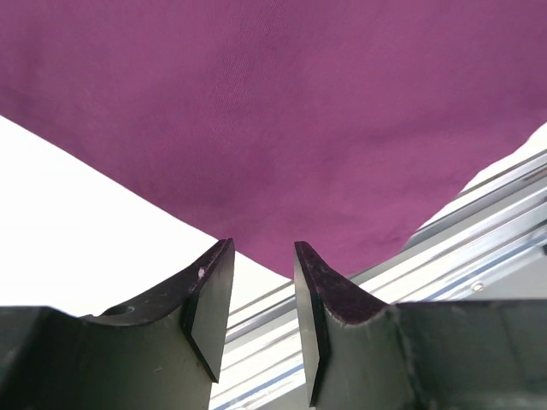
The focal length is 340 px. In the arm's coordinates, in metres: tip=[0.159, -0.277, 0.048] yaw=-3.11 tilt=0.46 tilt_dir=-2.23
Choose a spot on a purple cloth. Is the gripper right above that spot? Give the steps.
Purple cloth: at (323, 123)
Going straight down, the gripper lands at: (243, 205)
Gap right in the image ≈ 0.043 m
Gap up in the image ≈ 0.042 m
Image right, in the arm's axes = (cos(yaw), sin(yaw)) = (cos(-3.11), sin(-3.11)) = (-1.000, -0.032)
Image up, in the arm's axes = (-sin(yaw), cos(yaw)) = (0.032, -1.000)
Move = gap right * image right + gap up * image up = 0.043 * (-1.000, -0.032) + 0.042 * (0.032, -1.000) = (-0.042, -0.043) m
Target = tip + move = (0.159, -0.277) + (-0.042, -0.043) = (0.117, -0.320) m
Length of the move = sqrt((-0.042)^2 + (-0.043)^2) = 0.060 m
Lined up (within 0.02 m)? 0.060 >= 0.02, so no
